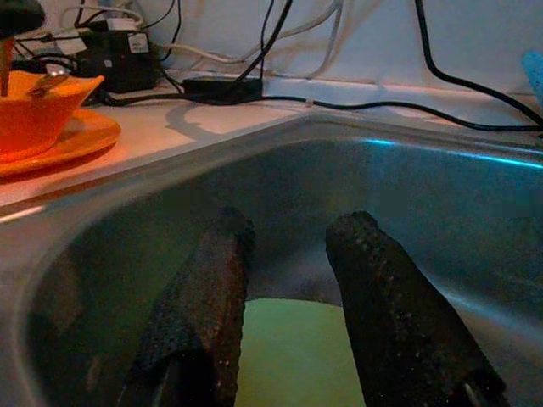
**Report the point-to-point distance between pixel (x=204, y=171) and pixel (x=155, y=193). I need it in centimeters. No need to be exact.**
5 cm

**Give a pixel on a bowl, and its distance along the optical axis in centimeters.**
(x=33, y=115), 25 cm

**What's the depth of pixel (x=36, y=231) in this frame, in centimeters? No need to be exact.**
19 cm

